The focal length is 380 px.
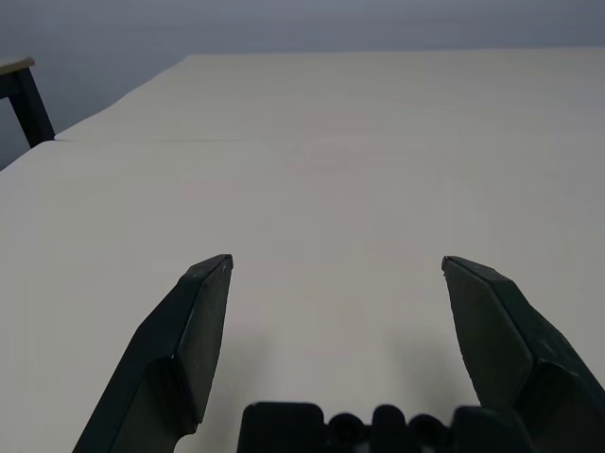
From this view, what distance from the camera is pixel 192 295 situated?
90 mm

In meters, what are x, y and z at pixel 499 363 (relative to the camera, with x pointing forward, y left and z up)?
(0.086, -0.046, -0.031)

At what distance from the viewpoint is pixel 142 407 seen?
0.067 metres

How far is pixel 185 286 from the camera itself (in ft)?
0.305

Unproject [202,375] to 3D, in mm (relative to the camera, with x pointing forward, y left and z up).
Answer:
(88, 24, -34)

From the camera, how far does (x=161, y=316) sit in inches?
3.26

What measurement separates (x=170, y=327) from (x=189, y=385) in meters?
0.013

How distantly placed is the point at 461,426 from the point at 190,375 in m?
0.053

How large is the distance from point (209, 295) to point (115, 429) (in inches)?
1.65

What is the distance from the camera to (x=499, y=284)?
0.095m

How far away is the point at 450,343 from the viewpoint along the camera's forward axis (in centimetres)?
17.5

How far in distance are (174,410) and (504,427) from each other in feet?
0.207

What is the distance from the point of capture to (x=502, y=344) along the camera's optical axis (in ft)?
0.282

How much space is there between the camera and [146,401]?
0.068m

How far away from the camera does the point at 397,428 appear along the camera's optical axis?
2.42 inches

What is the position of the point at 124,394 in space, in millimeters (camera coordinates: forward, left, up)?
(64, 31, -29)

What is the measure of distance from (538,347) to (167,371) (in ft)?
0.247
